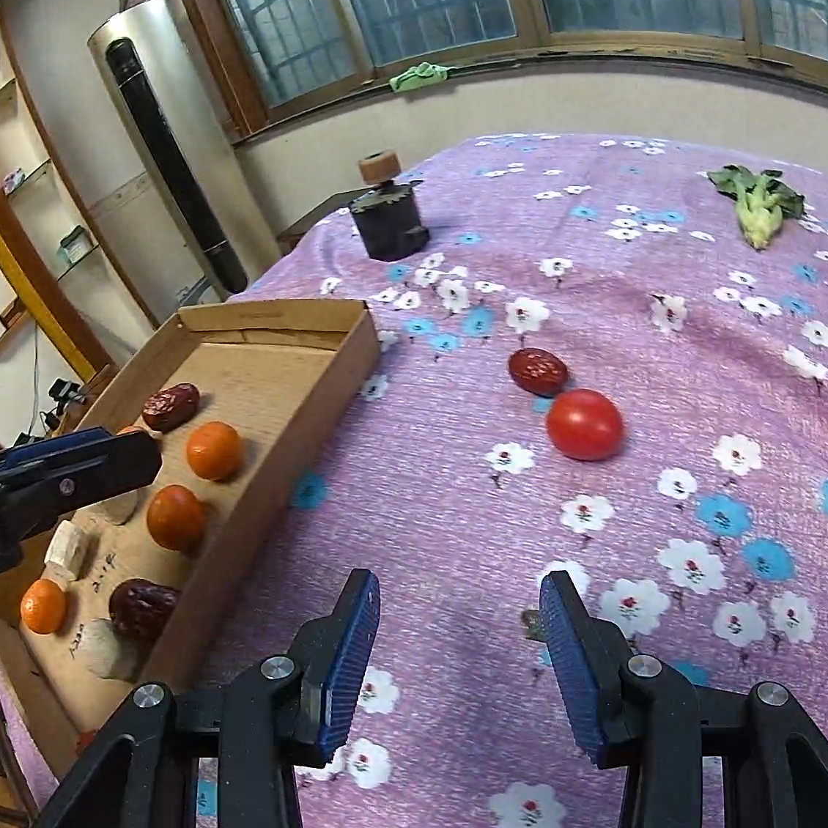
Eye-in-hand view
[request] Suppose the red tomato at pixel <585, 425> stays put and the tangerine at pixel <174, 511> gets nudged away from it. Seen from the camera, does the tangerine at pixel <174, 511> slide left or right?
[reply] left
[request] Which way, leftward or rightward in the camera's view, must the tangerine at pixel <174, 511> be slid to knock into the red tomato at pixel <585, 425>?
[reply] rightward
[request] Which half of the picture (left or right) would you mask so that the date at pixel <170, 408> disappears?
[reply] left
